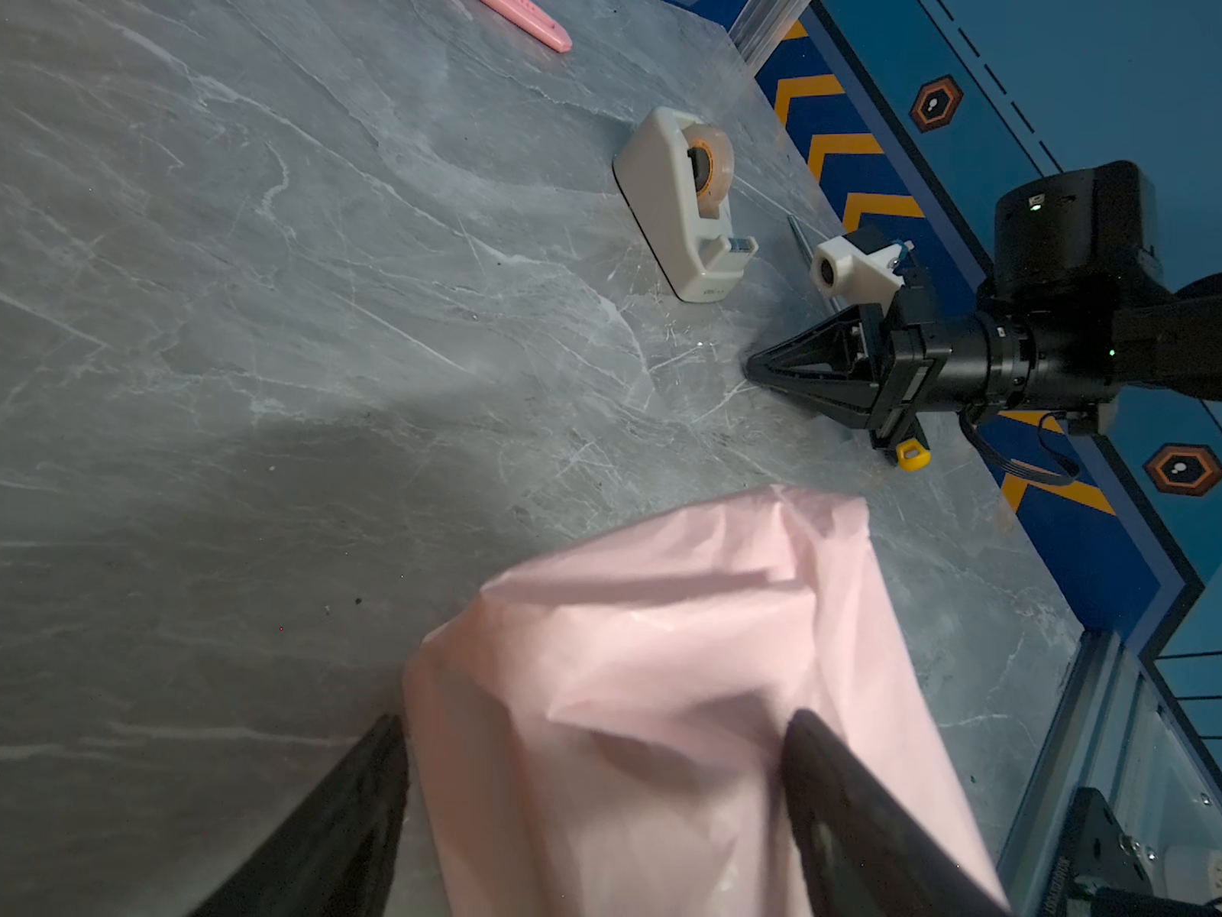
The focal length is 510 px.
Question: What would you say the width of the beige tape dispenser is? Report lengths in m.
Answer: 0.065 m

